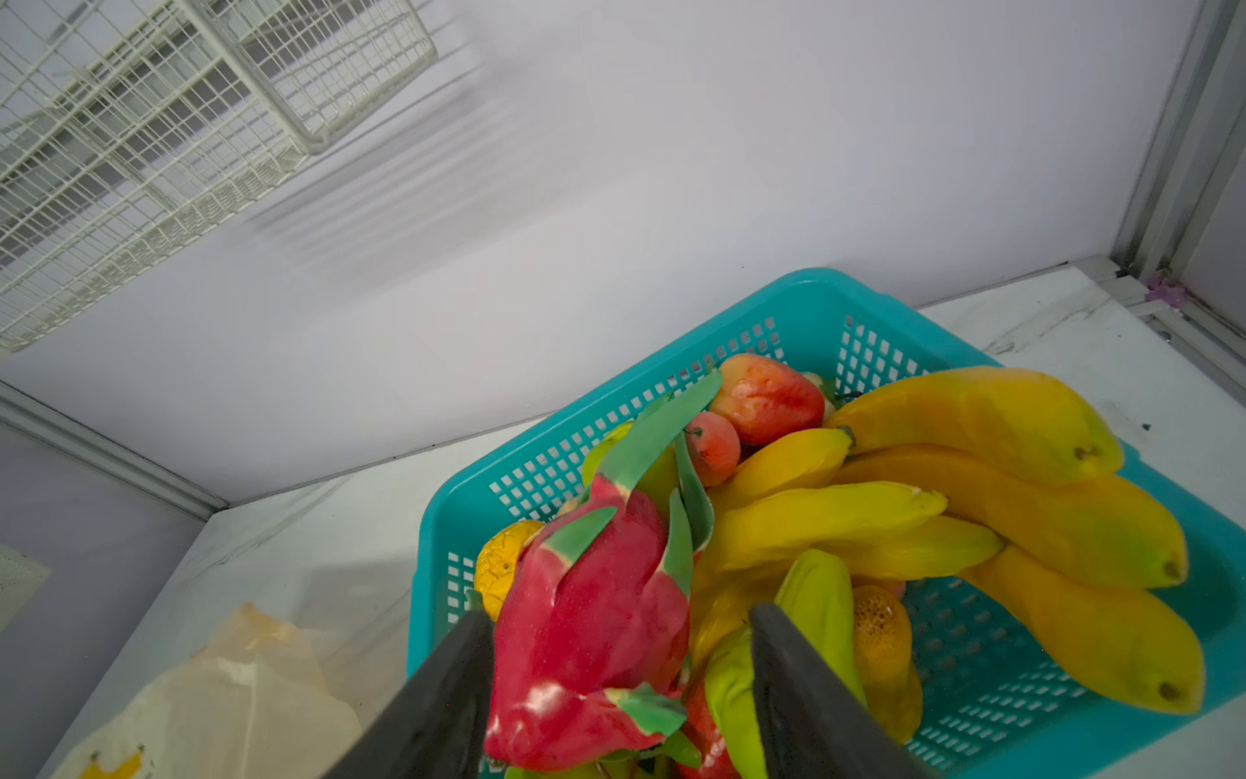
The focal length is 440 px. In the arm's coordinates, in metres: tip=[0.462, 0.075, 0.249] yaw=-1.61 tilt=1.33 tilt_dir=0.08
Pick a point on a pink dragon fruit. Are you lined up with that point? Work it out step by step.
Pink dragon fruit: pixel (590, 667)
Where the gripper would land if it went straight down: (746, 743)
Offset right in the picture ≈ -0.046 m
Offset up in the picture ≈ 0.019 m
Picture right, in the arm's axes = (cos(yaw), sin(yaw)) = (cos(-1.61), sin(-1.61)) = (-0.039, -0.999)
Picture up, in the arm's axes = (-sin(yaw), cos(yaw)) = (0.999, -0.039)
Move = offset right × picture right + offset up × picture up = -0.046 × (-0.039, -0.999) + 0.019 × (0.999, -0.039) = (0.021, 0.045) m
Goal = tip + move = (0.462, 0.075) + (0.021, 0.045) = (0.483, 0.120) m
Distance to move = √(0.021² + 0.045²) = 0.050 m
Lined up (within 0.02 m)? 0.050 ≥ 0.02, so no
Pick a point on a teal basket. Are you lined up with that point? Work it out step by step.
Teal basket: pixel (1014, 720)
Where the gripper would land if it went straight down: (746, 743)
Offset right in the picture ≈ 0.095 m
Offset up in the picture ≈ 0.003 m
Picture right, in the arm's axes = (cos(yaw), sin(yaw)) = (cos(-1.61), sin(-1.61)) = (-0.039, -0.999)
Picture up, in the arm's axes = (-sin(yaw), cos(yaw)) = (0.999, -0.039)
Move = offset right × picture right + offset up × picture up = 0.095 × (-0.039, -0.999) + 0.003 × (0.999, -0.039) = (-0.001, -0.095) m
Goal = tip + move = (0.462, 0.075) + (-0.001, -0.095) = (0.461, -0.020) m
Distance to move = √((-0.001)² + (-0.095)²) = 0.095 m
Lined up (within 0.02 m)? 0.095 ≥ 0.02, so no
